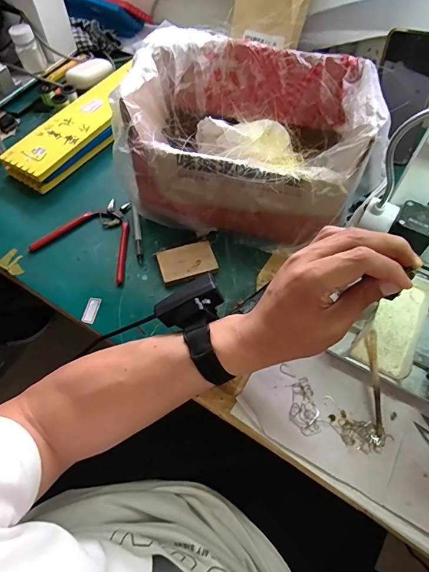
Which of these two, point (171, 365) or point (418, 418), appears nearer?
point (171, 365)

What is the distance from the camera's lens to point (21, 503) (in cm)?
29.8

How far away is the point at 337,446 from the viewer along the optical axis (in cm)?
36.9

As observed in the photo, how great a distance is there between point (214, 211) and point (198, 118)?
0.145m

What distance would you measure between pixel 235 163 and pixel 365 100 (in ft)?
0.503

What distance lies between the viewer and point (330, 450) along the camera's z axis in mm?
367

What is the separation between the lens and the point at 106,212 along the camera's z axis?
20.65 inches

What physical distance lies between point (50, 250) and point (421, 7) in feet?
2.076

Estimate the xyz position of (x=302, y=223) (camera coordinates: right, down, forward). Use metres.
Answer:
(0.107, -0.077, 0.445)

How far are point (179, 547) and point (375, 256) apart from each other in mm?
342

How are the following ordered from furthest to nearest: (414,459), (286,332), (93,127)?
(93,127) > (414,459) > (286,332)

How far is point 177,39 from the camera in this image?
45.8 cm

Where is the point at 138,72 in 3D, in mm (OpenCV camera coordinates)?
(-85, -239, 408)

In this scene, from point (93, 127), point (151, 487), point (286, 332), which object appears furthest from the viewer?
point (93, 127)

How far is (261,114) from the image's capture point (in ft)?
1.568

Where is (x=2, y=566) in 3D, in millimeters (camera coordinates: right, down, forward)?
(-134, 178, 231)

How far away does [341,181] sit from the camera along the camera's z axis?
0.394 meters

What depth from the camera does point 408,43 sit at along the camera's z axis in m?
0.497

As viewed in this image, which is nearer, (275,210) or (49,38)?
(275,210)

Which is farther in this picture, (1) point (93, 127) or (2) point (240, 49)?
(1) point (93, 127)

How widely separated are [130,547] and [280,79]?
0.552m

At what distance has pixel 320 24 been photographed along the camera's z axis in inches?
22.57

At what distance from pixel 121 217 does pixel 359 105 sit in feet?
1.083
